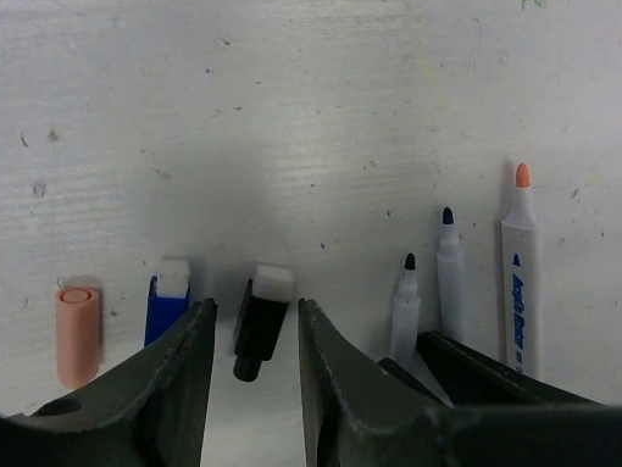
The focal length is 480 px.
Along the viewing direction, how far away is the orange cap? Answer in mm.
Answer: 140mm
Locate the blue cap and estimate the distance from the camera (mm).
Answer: (166, 303), 138mm
